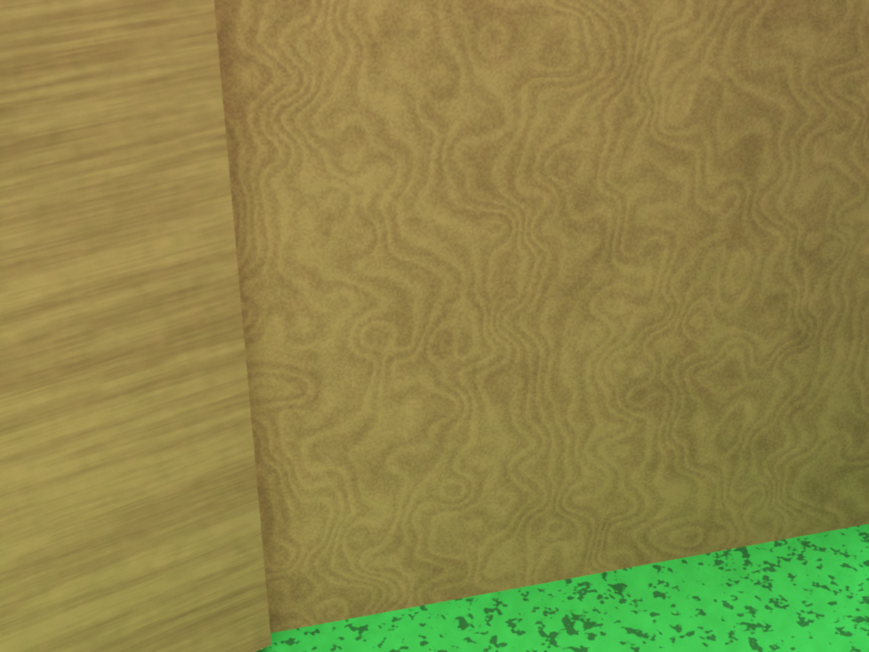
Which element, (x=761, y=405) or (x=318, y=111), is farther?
(x=761, y=405)

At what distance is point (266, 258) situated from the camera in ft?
1.391

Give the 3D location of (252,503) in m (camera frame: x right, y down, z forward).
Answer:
(-0.060, 0.058, 0.450)

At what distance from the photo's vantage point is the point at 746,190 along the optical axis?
45.8 centimetres

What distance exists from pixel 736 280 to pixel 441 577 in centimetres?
15.1

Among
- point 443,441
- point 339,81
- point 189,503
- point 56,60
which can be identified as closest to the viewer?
point 56,60

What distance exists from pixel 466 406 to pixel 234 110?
0.133 m

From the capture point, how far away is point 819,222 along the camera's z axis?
472 mm

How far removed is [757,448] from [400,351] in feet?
0.488

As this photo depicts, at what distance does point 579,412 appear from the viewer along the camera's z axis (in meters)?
0.481

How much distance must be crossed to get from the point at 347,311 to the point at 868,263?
189mm

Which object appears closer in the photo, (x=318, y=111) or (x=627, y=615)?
(x=318, y=111)

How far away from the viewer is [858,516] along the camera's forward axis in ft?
1.768

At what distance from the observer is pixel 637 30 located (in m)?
0.422

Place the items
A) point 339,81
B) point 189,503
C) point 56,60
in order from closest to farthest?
point 56,60 → point 339,81 → point 189,503

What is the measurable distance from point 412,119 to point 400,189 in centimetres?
2.3

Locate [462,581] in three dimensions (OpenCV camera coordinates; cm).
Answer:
(1.0, 9.4, 50.1)

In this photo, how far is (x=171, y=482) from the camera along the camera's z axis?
42.8 cm

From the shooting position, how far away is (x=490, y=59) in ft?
1.359

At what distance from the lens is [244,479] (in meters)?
0.444

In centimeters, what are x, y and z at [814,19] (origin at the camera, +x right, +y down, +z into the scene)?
(12.2, -9.8, 43.7)

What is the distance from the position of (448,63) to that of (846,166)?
0.148m
